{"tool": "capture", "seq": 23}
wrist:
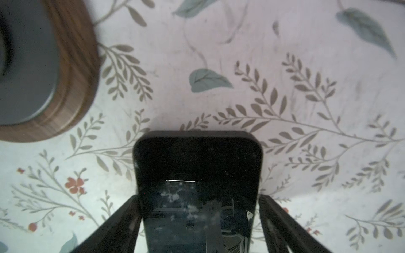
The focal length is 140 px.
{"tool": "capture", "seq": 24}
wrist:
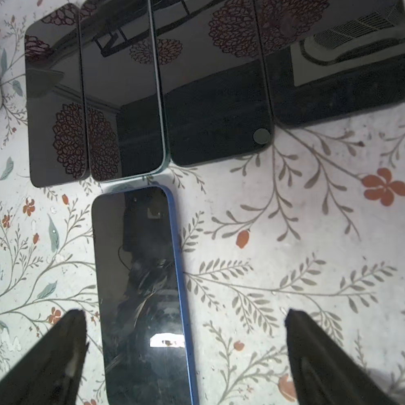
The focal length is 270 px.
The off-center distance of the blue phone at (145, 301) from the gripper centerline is 2.7 centimetres left.
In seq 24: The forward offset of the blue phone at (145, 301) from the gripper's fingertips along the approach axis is 6.9 centimetres.
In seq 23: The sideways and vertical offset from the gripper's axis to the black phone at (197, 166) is 0.1 centimetres left and 3.2 centimetres up.
